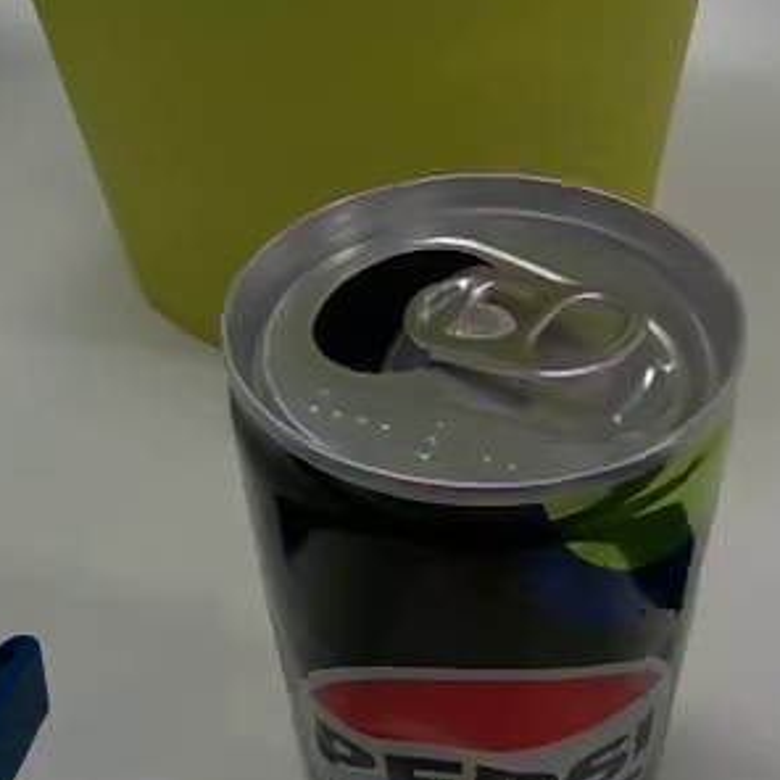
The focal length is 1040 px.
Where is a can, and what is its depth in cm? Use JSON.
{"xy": [480, 488], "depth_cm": 8.7}
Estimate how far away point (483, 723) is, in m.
0.10
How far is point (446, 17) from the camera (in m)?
0.20
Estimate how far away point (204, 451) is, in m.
0.24
